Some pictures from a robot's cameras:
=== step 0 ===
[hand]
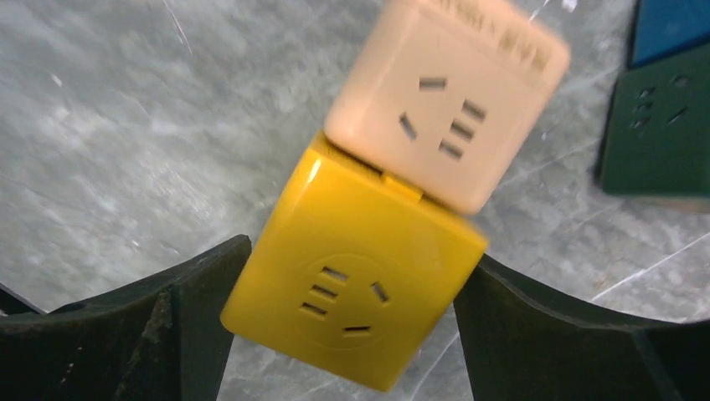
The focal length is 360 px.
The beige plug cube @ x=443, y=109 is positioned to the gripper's right.
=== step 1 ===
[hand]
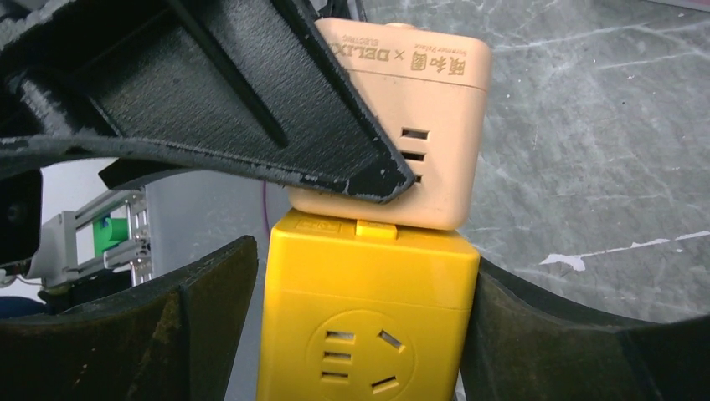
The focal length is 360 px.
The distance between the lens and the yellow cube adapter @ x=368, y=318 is 0.095 m.
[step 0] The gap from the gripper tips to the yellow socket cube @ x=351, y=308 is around 0.048 m.
